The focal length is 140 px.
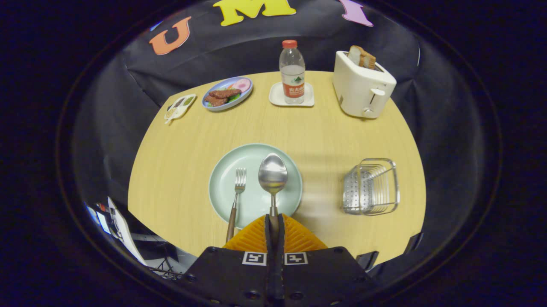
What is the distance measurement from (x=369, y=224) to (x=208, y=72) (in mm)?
982

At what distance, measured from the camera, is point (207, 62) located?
48.7cm

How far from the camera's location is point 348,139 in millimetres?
312

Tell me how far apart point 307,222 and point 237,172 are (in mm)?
194

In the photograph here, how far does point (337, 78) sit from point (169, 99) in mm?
883

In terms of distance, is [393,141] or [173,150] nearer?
[393,141]

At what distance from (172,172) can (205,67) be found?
25.36 inches

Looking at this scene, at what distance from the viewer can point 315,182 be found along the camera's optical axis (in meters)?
0.28

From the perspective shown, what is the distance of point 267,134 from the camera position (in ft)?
1.13

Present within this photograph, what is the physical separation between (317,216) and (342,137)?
223 millimetres

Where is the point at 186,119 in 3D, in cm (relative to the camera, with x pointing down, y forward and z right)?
(-16.3, 42.9, -35.0)

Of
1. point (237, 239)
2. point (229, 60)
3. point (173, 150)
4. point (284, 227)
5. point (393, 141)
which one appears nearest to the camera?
point (237, 239)

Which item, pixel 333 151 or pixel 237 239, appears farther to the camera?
pixel 333 151

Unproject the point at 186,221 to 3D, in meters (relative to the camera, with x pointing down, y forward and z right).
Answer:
(0.199, 0.259, -0.237)

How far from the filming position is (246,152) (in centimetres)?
30.8

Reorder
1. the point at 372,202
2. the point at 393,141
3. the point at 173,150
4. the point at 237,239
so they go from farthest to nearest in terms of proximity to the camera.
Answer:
the point at 173,150, the point at 393,141, the point at 372,202, the point at 237,239

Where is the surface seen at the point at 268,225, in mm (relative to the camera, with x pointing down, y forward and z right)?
(72, 109, -8)

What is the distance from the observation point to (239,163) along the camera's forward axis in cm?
30.7

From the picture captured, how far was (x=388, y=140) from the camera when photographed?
29.4 cm

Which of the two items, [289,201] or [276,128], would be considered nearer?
[289,201]

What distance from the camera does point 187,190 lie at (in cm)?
29.9

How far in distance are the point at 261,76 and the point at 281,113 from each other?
0.967 feet

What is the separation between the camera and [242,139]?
1.140 ft
